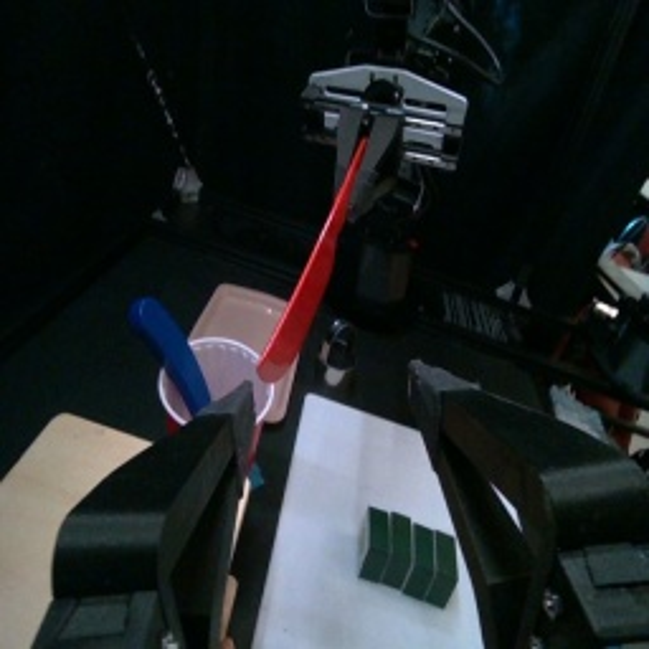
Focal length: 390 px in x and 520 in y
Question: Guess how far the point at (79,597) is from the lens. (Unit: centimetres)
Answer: 6.0

